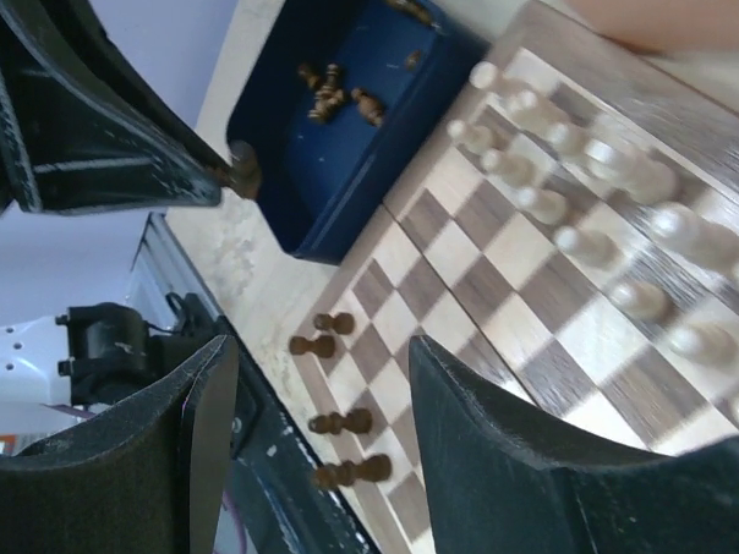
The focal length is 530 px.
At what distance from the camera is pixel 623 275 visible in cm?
24.1

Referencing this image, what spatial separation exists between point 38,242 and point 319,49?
46.5 cm

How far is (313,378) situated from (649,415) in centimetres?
22.8

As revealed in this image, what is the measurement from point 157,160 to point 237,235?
1.073 feet

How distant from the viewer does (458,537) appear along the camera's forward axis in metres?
0.09

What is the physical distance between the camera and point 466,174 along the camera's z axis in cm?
31.0

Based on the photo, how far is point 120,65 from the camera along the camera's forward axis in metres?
0.22

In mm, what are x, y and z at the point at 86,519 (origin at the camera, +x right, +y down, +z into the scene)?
(-30, 26, 54)

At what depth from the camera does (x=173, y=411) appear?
0.288 ft

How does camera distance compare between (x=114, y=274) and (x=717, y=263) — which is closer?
(x=717, y=263)

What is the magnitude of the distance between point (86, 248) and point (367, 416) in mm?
546

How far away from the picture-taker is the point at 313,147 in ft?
1.52

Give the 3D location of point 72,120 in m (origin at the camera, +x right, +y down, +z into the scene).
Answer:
(-0.121, -0.064, 0.208)

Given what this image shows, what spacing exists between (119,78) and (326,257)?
18.3 cm

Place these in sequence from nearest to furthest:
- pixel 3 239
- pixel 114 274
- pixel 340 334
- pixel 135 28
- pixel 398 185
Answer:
1. pixel 398 185
2. pixel 340 334
3. pixel 135 28
4. pixel 3 239
5. pixel 114 274

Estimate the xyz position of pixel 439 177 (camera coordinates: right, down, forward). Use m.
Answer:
(0.041, -0.059, 0.324)

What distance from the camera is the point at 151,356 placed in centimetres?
46.9

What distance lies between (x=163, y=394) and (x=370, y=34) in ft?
1.29

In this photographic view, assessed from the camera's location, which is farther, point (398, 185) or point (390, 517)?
point (398, 185)

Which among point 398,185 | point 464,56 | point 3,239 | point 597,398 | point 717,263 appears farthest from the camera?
point 3,239

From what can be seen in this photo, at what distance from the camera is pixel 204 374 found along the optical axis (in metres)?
0.11

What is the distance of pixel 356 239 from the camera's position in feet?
1.23

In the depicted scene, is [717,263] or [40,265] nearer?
[717,263]
